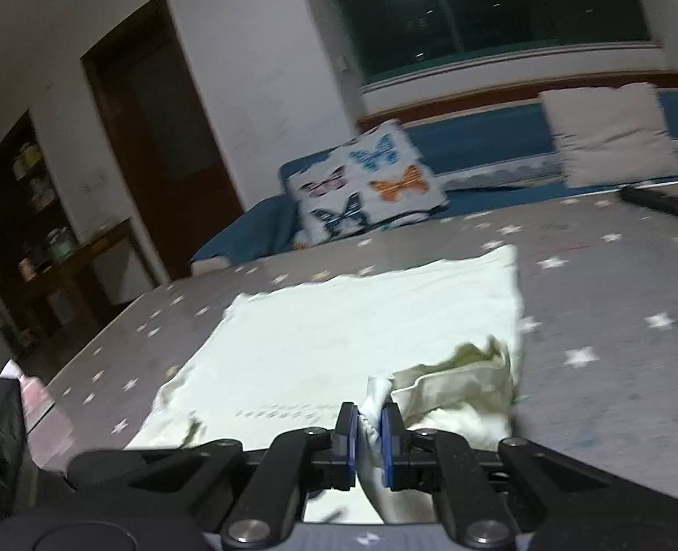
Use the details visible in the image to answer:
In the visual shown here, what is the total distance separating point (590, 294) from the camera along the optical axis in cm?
32.7

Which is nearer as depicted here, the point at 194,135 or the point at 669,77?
the point at 669,77

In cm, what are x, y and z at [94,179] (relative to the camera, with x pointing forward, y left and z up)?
(264.9, 190.0, 78.2)

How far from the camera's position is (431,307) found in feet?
1.332

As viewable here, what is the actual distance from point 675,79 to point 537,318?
7.861 ft

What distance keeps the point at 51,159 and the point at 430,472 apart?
3.750 meters

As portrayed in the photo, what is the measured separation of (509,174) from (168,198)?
7.306ft

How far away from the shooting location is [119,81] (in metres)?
2.412

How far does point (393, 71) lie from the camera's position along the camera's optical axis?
2489mm

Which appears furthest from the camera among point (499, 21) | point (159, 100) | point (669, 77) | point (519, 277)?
point (159, 100)

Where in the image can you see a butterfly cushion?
(363, 183)

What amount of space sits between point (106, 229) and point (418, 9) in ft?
8.693

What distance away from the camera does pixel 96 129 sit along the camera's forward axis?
2444 millimetres

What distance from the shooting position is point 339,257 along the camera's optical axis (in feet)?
2.084

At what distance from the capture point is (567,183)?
1551mm

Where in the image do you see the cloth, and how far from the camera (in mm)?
[346,319], 446 mm

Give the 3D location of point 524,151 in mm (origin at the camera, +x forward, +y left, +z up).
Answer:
(1709, -866, 607)

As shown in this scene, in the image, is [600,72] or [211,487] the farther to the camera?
[600,72]

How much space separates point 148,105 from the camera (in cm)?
243.0
